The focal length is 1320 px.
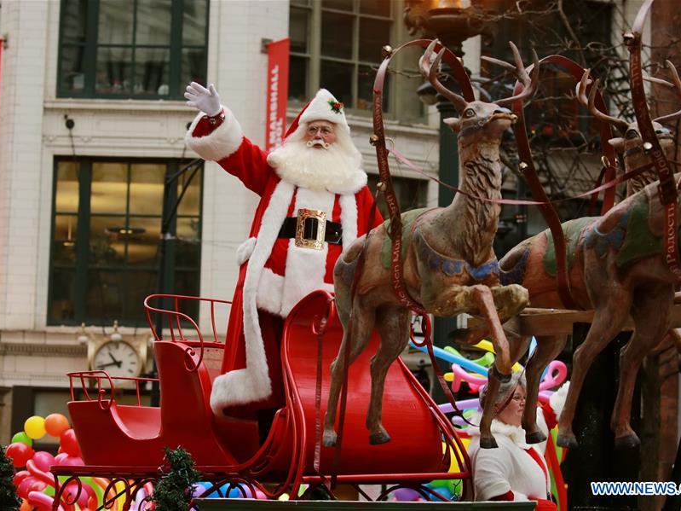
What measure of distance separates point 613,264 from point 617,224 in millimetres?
176

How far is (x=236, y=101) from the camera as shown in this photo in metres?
23.7

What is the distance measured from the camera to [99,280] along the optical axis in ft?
77.8

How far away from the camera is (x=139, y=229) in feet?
78.2

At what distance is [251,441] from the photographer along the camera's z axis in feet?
26.2

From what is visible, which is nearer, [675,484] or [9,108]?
[675,484]

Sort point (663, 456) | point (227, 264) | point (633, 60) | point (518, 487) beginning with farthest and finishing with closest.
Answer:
point (227, 264)
point (663, 456)
point (518, 487)
point (633, 60)

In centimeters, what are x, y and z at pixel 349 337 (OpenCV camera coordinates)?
(4, 41, 663)

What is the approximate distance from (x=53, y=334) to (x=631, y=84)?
19.0m

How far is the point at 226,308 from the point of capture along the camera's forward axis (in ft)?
77.1

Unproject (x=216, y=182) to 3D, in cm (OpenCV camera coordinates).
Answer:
(-222, -131, 2361)

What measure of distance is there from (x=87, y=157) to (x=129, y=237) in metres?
1.67

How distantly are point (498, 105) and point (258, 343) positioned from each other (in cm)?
240

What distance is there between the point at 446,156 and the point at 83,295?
14.3 m

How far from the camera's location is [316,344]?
760cm

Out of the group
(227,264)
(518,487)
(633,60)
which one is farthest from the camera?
(227,264)

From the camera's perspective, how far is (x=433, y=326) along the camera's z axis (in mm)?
11991

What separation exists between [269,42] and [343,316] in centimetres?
1776

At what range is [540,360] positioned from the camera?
258 inches

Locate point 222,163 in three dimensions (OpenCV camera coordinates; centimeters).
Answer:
(-73, -57, 817)

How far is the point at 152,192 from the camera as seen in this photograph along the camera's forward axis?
23942 millimetres

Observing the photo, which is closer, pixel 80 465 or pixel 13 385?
pixel 80 465
